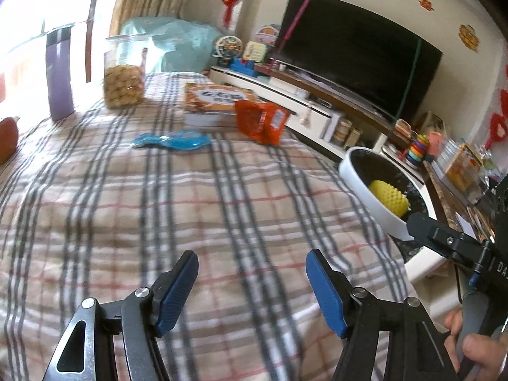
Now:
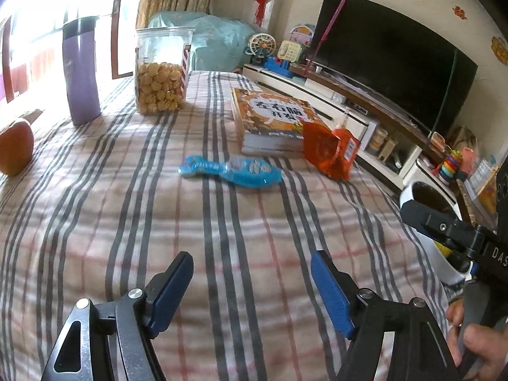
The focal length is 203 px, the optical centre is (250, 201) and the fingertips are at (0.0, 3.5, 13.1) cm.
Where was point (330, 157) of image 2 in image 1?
[258, 126]
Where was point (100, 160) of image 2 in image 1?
[73, 143]
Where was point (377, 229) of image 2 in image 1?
[302, 180]
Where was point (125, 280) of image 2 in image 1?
[81, 215]
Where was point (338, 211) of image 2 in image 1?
[261, 166]
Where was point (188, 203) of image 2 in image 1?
[134, 163]
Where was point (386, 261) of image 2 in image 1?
[314, 208]
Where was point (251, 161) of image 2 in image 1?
[186, 132]
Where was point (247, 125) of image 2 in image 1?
[188, 108]
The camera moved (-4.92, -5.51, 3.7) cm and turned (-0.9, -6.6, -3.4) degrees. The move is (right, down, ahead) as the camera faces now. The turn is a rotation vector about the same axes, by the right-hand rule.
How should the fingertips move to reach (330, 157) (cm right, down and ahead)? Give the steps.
Match in image 1: (258, 126)
Lens distortion: too large to triangulate
Estimated depth: about 23.1 cm
Right of the camera: about 9.9 cm
Down from the camera: about -5.4 cm
Offset = (right, down, depth) - fingertips = (9.9, -5.4, 23.1) - (0.0, 3.5, 13.1) = (9.9, -8.9, 10.0) cm
If I closed now, would that point be between the fingertips? no
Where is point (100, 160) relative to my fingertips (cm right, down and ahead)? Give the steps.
Match in image 1: (73, 143)
Lens distortion: too large to triangulate
Estimated depth: about 19.8 cm
Right of the camera: about -18.6 cm
Down from the camera: about -5.1 cm
Offset = (right, down, depth) - fingertips = (-18.6, -5.1, 19.8) - (0.0, 3.5, 13.1) = (-18.6, -8.6, 6.7) cm
If I closed now, would that point be between the fingertips? no
